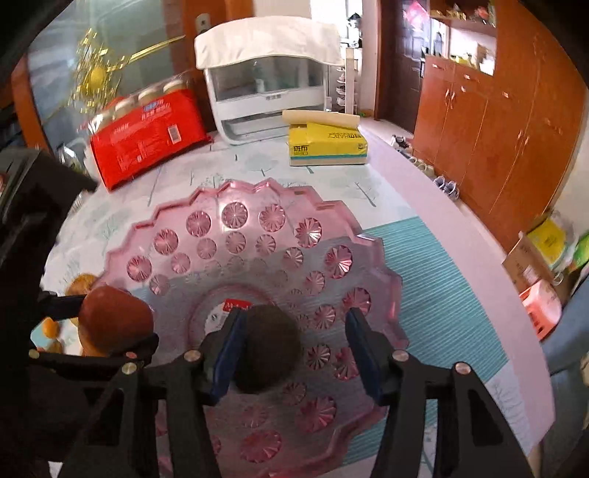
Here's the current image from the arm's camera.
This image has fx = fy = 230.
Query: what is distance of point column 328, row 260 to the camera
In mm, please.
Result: Approximately 197 mm.
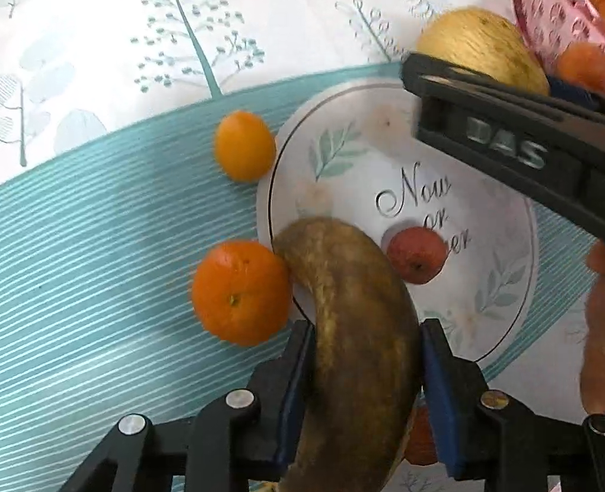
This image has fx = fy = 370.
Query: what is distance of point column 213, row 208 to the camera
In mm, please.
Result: Approximately 190 mm.
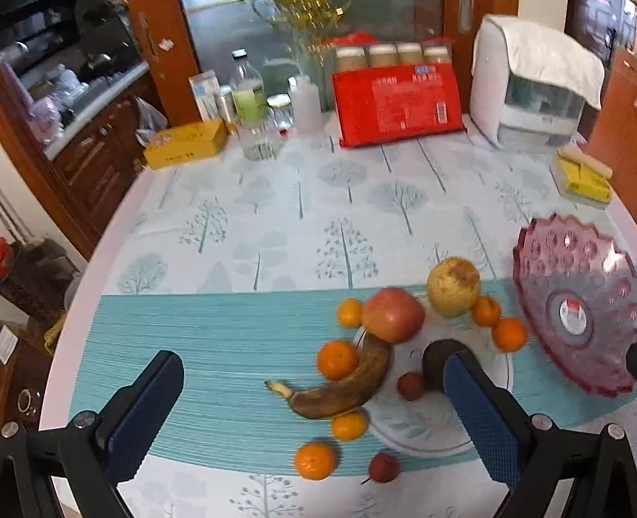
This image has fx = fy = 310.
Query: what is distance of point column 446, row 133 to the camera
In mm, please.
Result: Approximately 626 mm.
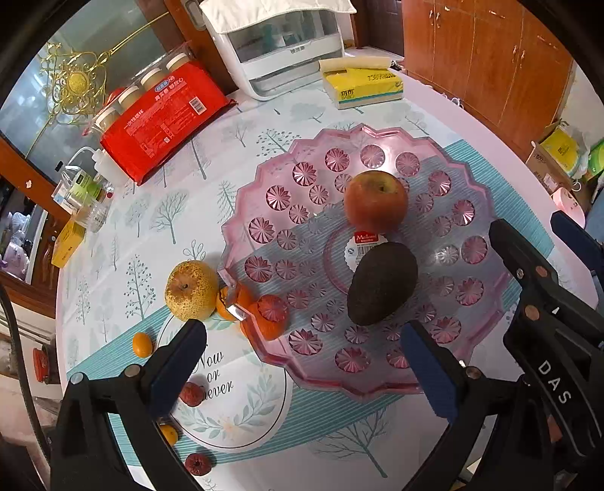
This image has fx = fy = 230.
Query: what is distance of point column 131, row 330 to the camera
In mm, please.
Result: Approximately 288 mm.
